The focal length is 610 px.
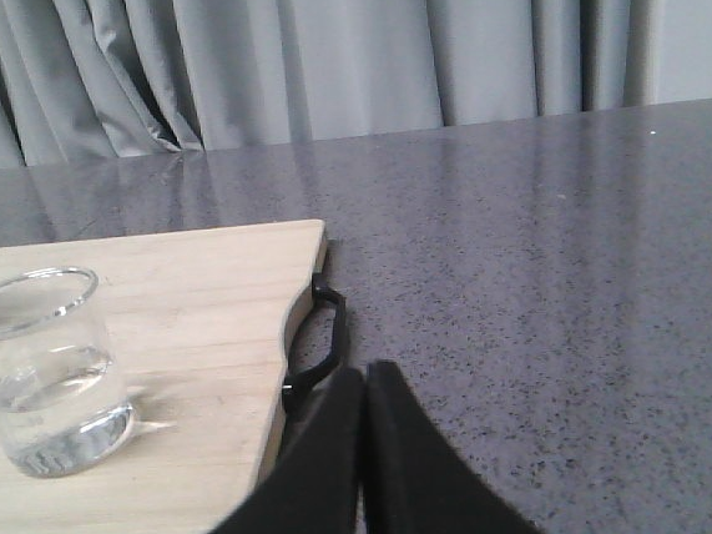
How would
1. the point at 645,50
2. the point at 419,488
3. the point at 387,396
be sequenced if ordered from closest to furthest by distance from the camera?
the point at 419,488 → the point at 387,396 → the point at 645,50

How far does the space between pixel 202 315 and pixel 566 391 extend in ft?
0.591

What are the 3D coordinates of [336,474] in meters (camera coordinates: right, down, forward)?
(-0.002, 0.026, 0.079)

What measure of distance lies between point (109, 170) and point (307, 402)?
54.0 cm

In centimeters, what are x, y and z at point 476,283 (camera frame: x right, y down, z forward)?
(7.0, 1.0, 35.2)

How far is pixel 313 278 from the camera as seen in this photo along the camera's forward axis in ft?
1.147

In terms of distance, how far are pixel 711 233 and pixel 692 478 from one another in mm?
215

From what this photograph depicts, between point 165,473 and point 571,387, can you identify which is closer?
point 165,473

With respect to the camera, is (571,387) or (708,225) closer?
(571,387)

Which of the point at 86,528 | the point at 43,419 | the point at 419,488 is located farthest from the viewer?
the point at 43,419

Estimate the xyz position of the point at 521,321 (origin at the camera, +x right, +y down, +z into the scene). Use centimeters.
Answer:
(8.4, 2.7, 30.8)

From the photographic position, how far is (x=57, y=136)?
2.463ft

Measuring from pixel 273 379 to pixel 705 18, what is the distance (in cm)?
64.9

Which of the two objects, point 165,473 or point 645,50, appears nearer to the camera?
point 165,473

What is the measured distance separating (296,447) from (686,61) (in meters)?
0.738

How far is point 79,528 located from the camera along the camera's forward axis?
0.197 metres

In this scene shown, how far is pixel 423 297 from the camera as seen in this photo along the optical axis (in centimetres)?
34.4

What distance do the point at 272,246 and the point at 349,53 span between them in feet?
1.260

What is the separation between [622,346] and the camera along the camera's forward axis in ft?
0.914

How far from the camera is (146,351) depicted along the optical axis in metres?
0.292

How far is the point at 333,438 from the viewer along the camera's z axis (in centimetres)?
8.8

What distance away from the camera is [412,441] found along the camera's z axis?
3.42 inches

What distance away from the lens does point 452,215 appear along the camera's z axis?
0.456 m
